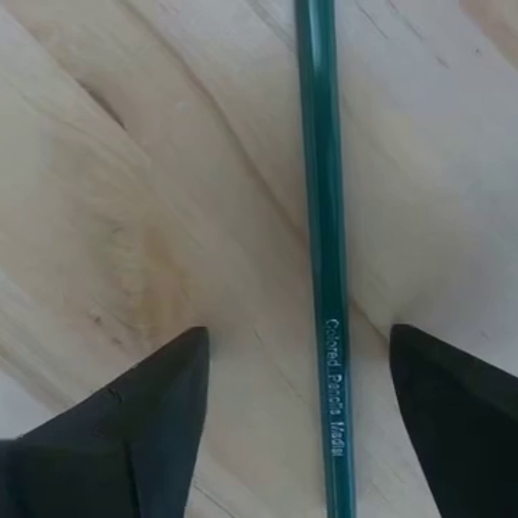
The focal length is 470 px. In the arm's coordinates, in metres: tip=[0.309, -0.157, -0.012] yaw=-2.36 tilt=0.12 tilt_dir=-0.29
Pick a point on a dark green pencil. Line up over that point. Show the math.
Dark green pencil: pixel (318, 216)
Spot straight below the gripper: (300, 341)
Error right in the image: about 0.003 m
Error up in the image: about 0.030 m
Image right, in the arm's axes = (cos(yaw), sin(yaw)) = (cos(-2.36), sin(-2.36)) = (-0.710, -0.704)
Image up, in the arm's axes = (-sin(yaw), cos(yaw)) = (0.704, -0.710)
Move = error right * image right + error up * image up = 0.003 * (-0.710, -0.704) + 0.030 * (0.704, -0.710) = (0.019, -0.023) m
Goal = tip + move = (0.309, -0.157) + (0.019, -0.023) = (0.328, -0.180) m
Distance to move = sqrt(0.019^2 + (-0.023)^2) = 0.030 m
Already lined up (within 0.02 m)? 0.030 >= 0.02, so no
